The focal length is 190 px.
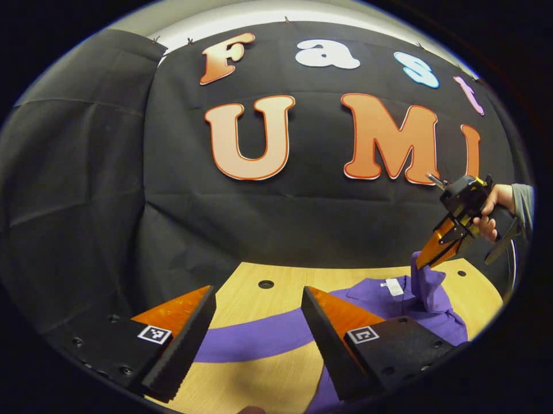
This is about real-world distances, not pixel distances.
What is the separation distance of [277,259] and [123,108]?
0.990m

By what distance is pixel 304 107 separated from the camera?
52.0 centimetres

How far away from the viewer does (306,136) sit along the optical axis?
1.805 feet

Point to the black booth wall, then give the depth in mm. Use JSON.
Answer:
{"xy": [119, 190], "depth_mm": 517}

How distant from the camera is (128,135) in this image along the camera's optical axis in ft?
1.707

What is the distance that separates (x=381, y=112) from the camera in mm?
459

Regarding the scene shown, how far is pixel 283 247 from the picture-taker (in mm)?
714

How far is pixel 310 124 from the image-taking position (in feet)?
1.753

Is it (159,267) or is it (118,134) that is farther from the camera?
(159,267)

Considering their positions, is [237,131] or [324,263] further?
[324,263]

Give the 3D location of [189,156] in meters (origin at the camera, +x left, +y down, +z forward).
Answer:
(0.334, -0.231, 0.639)

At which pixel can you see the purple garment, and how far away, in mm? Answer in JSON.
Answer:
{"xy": [378, 296], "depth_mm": 492}

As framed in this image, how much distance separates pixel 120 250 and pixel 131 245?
2.55 inches

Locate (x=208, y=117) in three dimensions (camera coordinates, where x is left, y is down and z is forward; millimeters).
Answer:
(246, -393, 588)

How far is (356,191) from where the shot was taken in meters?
0.576

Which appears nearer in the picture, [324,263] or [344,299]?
[344,299]

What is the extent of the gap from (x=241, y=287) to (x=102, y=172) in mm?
700

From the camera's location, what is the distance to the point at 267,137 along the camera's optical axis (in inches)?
22.62

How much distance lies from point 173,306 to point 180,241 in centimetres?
73.7
